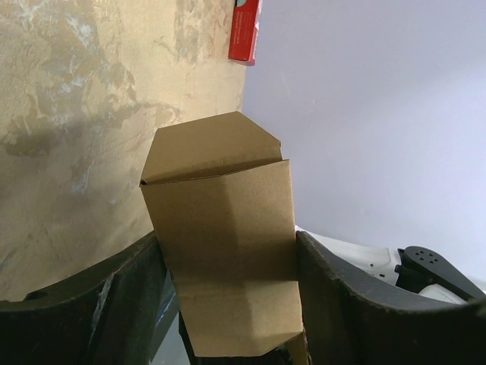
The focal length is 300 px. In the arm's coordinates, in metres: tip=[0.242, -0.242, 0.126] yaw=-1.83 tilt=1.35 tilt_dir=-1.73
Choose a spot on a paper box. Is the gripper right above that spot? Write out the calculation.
Paper box: at (216, 188)
Where the gripper would land: (24, 195)
Offset right in the image ≈ -0.009 m (measured in the arm's xy plane; from this camera angle, the point appears right of the landing spot)
Offset up in the image ≈ 0.039 m
Image right, in the arm's axes = (cos(yaw), sin(yaw)) = (cos(-1.83), sin(-1.83)) = (-0.256, -0.967)
Image up, in the arm's axes = (-sin(yaw), cos(yaw)) = (0.967, -0.256)
Move = offset right × image right + offset up × image up = -0.009 × (-0.256, -0.967) + 0.039 × (0.967, -0.256) = (0.040, -0.001) m
New position = tip + move = (0.242, -0.242) + (0.040, -0.001) = (0.282, -0.243) m
Length of the move = √(0.040² + (-0.001)²) = 0.040 m
Lined up (within 0.02 m)? 0.040 ≥ 0.02, so no
